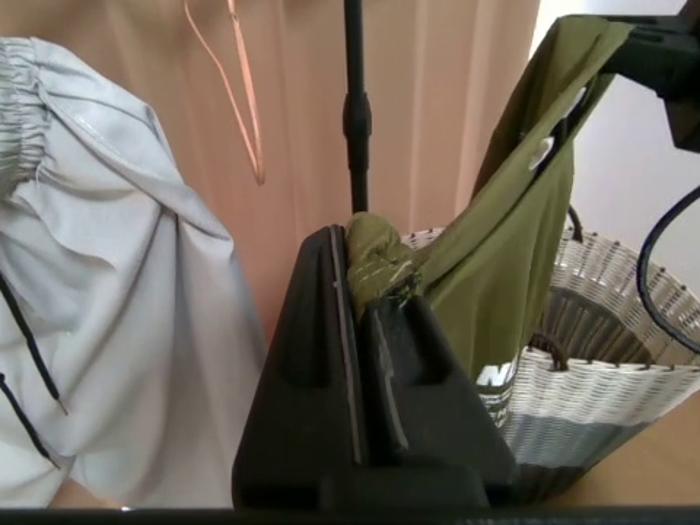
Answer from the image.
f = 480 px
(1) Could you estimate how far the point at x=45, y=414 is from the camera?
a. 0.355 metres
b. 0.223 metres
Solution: a
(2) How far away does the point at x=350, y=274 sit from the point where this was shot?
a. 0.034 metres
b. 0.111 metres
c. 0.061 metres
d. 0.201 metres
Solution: b
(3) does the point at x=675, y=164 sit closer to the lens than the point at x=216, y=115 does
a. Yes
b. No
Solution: b
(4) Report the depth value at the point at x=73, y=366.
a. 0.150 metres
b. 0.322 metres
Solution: b
